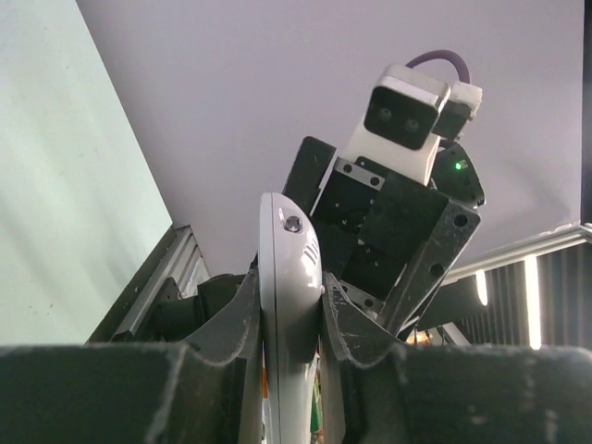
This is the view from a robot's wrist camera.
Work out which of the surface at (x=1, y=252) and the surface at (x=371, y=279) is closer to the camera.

surface at (x=371, y=279)

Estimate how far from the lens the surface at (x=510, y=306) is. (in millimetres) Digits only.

3501

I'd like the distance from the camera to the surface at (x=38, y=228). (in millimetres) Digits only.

354

